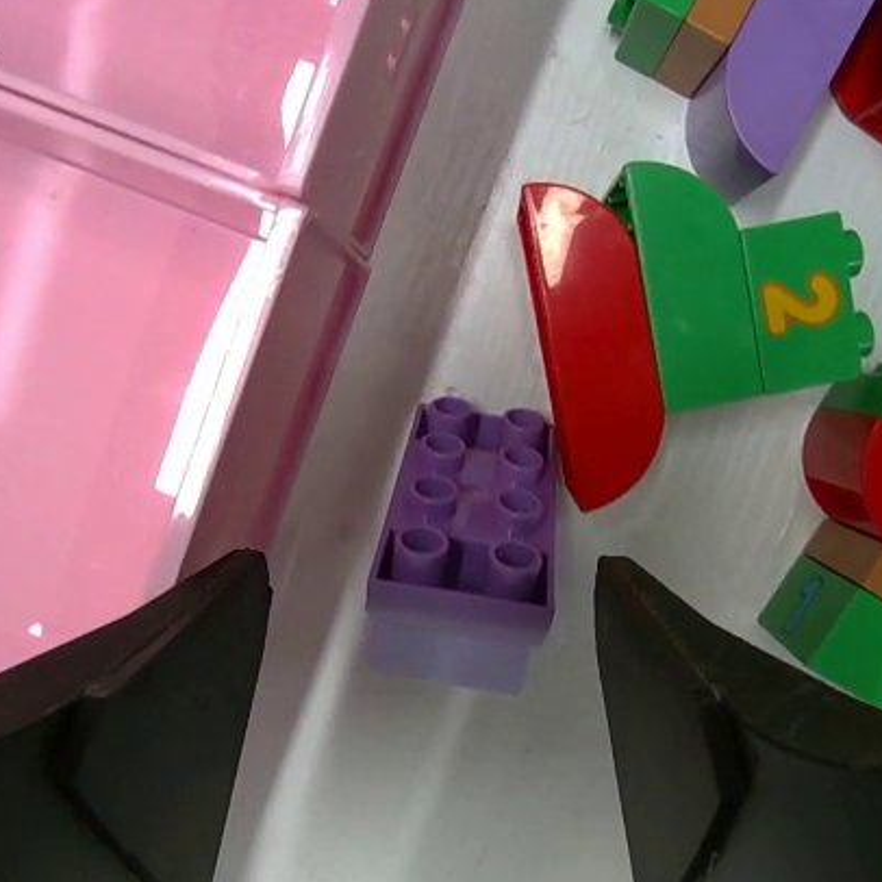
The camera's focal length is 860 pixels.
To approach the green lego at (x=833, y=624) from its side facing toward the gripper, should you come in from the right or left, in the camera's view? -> Left.
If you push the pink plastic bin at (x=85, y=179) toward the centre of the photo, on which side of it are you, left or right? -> Left.
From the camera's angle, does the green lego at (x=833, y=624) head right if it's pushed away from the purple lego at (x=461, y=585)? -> Yes.
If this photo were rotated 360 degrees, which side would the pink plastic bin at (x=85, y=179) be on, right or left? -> Left.
